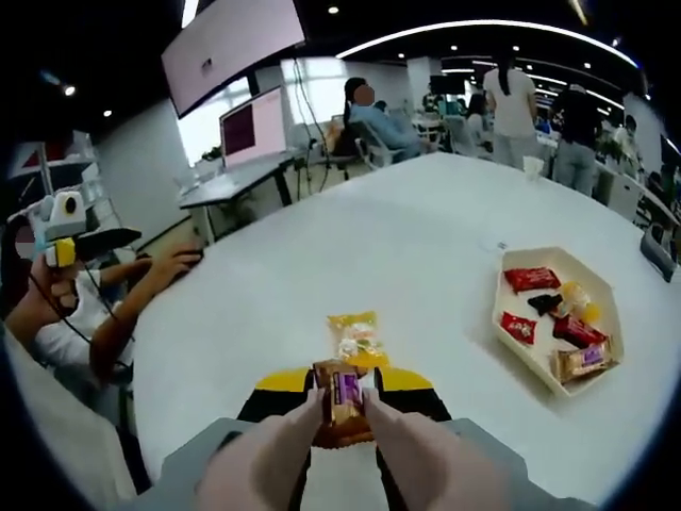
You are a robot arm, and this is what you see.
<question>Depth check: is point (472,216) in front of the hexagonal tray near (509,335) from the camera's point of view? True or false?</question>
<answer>False</answer>
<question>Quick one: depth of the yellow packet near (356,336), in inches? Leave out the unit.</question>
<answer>8.2</answer>
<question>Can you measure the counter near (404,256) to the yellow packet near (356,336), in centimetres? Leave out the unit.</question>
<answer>15.9</answer>
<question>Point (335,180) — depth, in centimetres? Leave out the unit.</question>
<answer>306.7</answer>
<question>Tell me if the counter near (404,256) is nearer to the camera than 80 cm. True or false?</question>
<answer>True</answer>
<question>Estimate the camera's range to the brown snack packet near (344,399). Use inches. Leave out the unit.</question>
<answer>4.0</answer>
